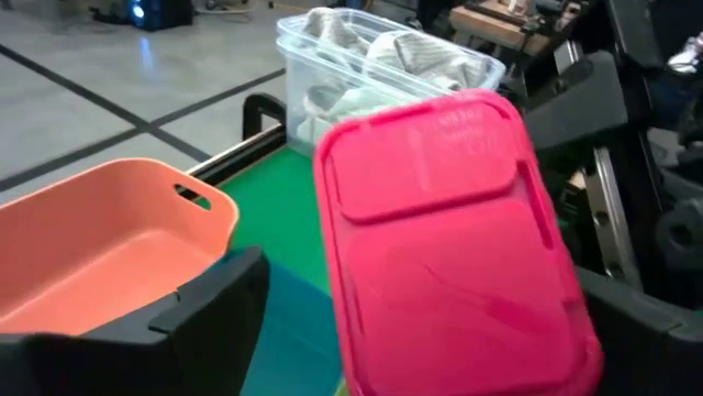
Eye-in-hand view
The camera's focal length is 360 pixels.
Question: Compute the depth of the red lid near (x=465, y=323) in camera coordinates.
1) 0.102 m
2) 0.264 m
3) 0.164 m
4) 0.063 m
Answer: 4)

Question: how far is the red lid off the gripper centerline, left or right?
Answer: 0.010 m to the right

